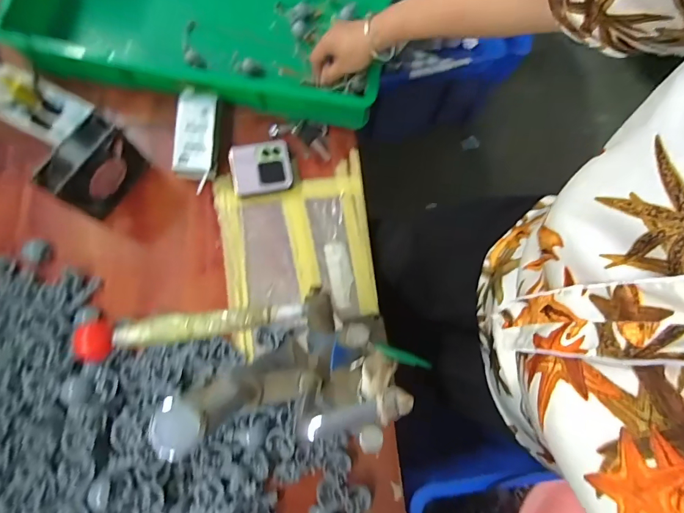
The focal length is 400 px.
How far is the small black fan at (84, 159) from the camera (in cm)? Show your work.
Edge pixels: (122, 130), (63, 201)
Real size ≈ 12.6 cm
Size in the image = sqrt((122 - 63)^2 + (201 - 130)^2) = 92 px
Depth = focal length * real size / size in the image = 400 * 12.6 / 92 = 54.8 cm
